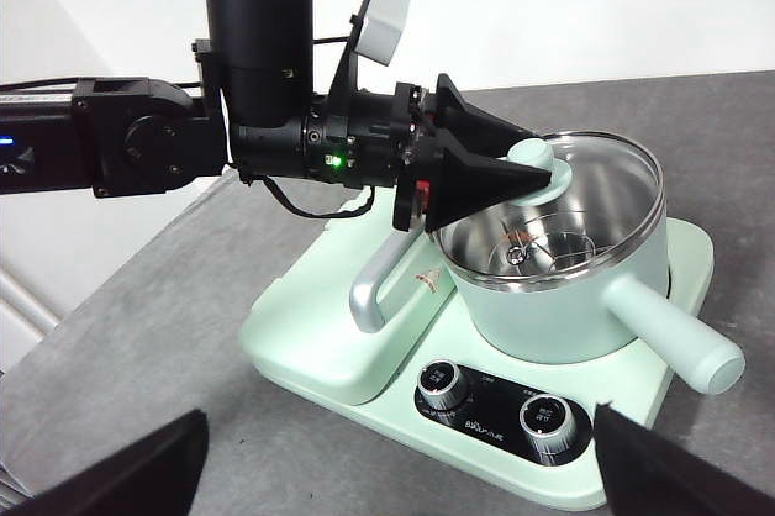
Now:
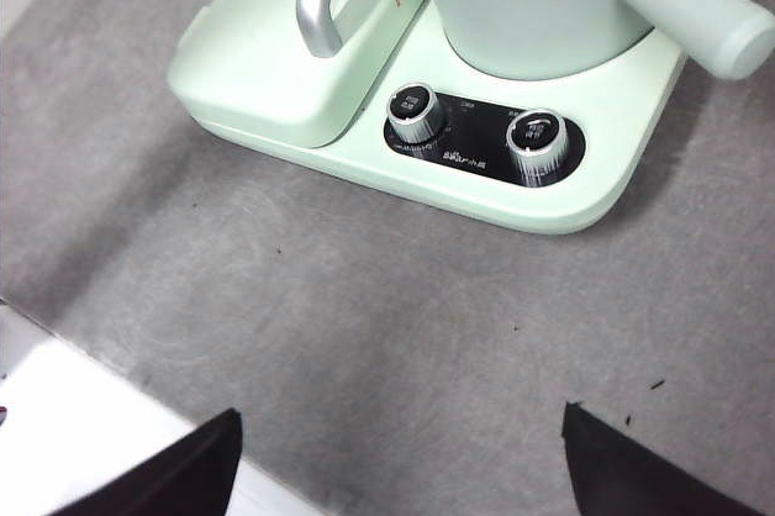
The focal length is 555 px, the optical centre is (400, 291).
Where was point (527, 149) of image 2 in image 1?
[538, 431]
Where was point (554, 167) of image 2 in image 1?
[564, 448]
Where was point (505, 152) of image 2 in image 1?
[520, 429]
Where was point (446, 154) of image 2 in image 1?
[467, 423]
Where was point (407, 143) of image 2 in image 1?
[434, 409]
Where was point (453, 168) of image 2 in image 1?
[474, 438]
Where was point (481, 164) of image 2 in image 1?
[499, 437]
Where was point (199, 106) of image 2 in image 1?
[260, 360]
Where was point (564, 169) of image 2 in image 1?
[574, 450]
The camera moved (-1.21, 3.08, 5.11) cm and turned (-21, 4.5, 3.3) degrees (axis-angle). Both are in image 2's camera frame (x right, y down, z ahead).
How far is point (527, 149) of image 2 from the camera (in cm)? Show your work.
In image 1: (538, 431)
Lens distortion: small
With the camera's turn undone = (538, 431) rotated by (21, -4.5, -3.3) degrees = (491, 217)
Shift in y = 217 - 149 = 68 px
Pixels from centre = 217 - 291 = -74 px
Depth = (focal length * move down - pixels from centre * move ahead) / shift = (555 * 3.08 - (-74) * 5.11) / 68 = (1709.4 - (-378.14)) / 68 = 2087.54 / 68 = 30.7 cm
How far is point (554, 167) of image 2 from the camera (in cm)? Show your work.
In image 1: (564, 448)
Lens distortion: small
With the camera's turn undone = (564, 448) rotated by (21, -4.5, -3.3) degrees = (515, 232)
Shift in y = 232 - 167 = 65 px
Pixels from centre = 232 - 291 = -59 px
Depth = (focal length * move down - pixels from centre * move ahead) / shift = (555 * 3.08 - (-59) * 5.11) / 65 = (1709.4 - (-301.49)) / 65 = 2010.89 / 65 = 30.9 cm
